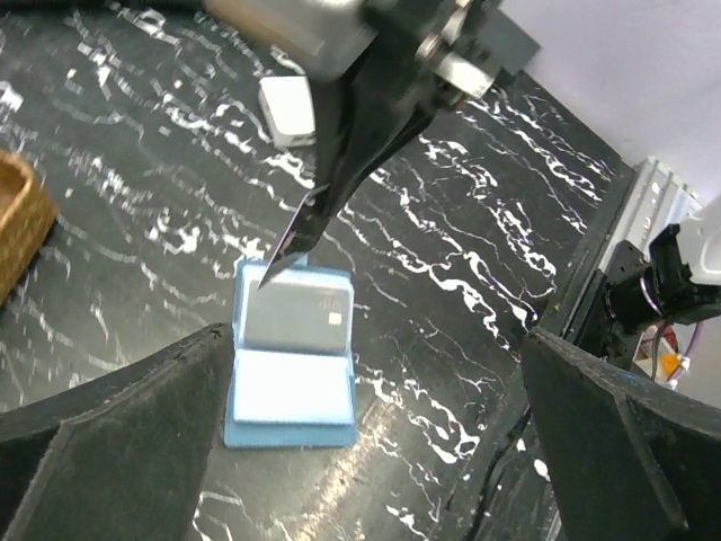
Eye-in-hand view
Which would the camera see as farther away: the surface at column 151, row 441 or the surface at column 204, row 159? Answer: It would be the surface at column 204, row 159.
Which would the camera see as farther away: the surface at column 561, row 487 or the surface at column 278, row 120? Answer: It would be the surface at column 278, row 120.
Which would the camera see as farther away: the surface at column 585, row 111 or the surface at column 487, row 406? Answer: It would be the surface at column 585, row 111.
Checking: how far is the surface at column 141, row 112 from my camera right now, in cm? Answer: Estimated at 46.4 centimetres.
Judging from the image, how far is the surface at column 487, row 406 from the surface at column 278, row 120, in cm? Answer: Just about 34.7 centimetres.
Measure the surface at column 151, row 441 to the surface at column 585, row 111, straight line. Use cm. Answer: roughly 76.2 centimetres
